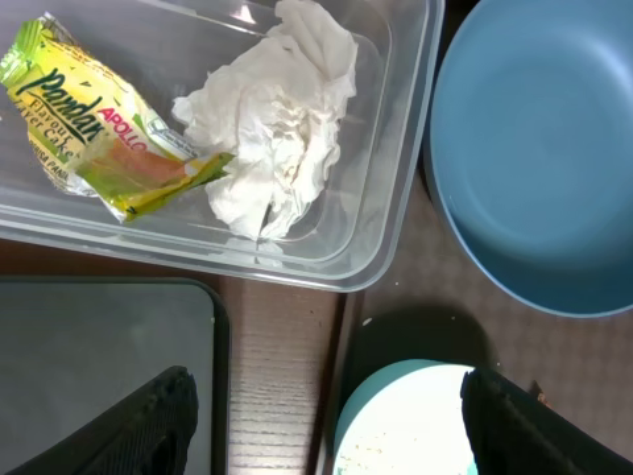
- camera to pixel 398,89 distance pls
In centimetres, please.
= 17.5
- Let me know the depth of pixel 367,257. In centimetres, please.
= 16.4
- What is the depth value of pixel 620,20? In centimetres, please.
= 26.0
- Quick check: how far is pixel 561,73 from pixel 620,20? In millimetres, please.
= 42
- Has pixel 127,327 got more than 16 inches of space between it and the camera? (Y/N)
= N.
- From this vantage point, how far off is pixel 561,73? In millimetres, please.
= 285
